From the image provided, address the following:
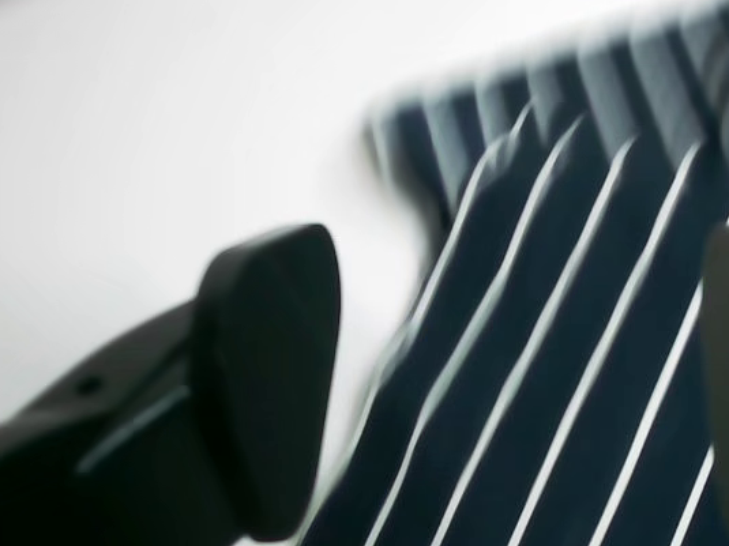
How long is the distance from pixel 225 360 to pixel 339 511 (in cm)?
21.6

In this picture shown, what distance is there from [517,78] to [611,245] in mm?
105

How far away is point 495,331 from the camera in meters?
0.297

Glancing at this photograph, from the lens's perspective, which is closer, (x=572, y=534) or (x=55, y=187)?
(x=572, y=534)

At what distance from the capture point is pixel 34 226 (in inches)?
16.59

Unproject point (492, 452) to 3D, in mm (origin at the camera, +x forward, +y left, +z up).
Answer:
(274, -49, -68)

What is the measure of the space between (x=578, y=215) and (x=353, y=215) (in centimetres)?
10.4

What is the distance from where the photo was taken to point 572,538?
0.815ft

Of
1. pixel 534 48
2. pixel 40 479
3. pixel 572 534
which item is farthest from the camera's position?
pixel 534 48

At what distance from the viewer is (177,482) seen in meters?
0.086

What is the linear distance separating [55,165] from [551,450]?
1.010ft

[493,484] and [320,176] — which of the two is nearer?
[493,484]

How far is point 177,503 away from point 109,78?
41.1 cm

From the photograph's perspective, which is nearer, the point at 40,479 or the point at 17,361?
the point at 40,479

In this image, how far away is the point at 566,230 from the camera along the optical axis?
1.004ft

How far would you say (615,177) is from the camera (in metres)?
0.309

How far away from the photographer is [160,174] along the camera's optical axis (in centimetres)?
40.9

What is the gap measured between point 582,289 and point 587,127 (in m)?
0.083

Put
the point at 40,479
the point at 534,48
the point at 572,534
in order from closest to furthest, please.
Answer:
the point at 40,479
the point at 572,534
the point at 534,48

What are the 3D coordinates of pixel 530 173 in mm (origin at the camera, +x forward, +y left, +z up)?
(326, -75, 45)

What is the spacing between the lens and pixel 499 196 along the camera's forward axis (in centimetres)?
32.7

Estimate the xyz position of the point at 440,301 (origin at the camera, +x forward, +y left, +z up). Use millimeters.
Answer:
(313, -33, -12)

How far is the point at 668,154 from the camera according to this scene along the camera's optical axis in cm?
30.5
